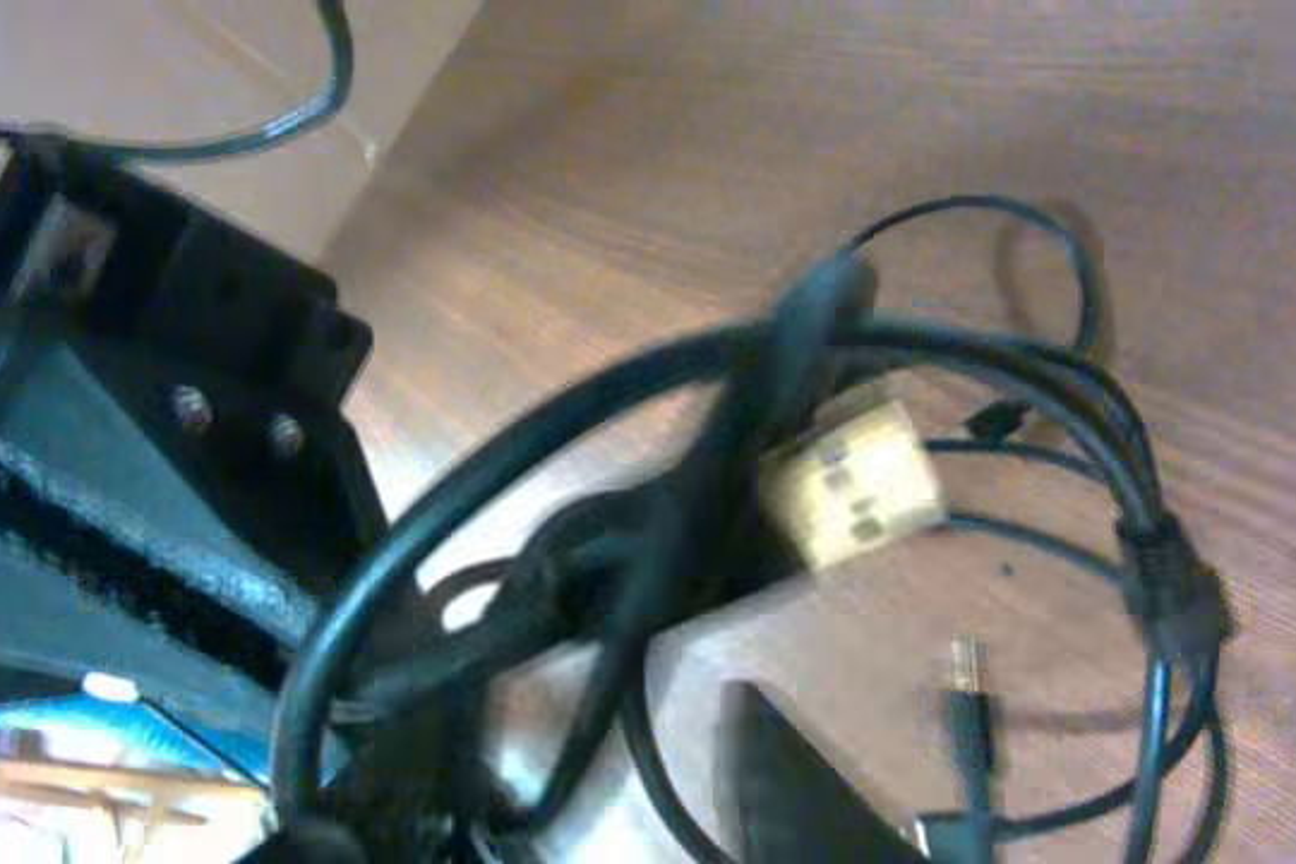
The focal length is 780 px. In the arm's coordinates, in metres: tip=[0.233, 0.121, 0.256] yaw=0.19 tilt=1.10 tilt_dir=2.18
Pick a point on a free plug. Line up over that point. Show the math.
Free plug: pixel (961, 668)
Where the gripper would land: (1066, 824)
Gap right in the image ≈ -0.023 m
Gap up in the image ≈ 0.059 m
Image right, in the arm's axes = (cos(yaw), sin(yaw)) = (cos(0.19), sin(0.19)) = (0.982, 0.189)
Image up, in the arm's axes = (-sin(yaw), cos(yaw)) = (-0.189, 0.982)
Move = gap right × image right + gap up × image up = -0.023 × (0.982, 0.189) + 0.059 × (-0.189, 0.982) = (-0.034, 0.054) m
New position = tip + move = (0.233, 0.121) + (-0.034, 0.054) = (0.199, 0.175) m
Length of the move = √((-0.034)² + 0.054²) = 0.064 m
Lined up before moving (within 0.02 m)? 0.064 ≥ 0.02, so no
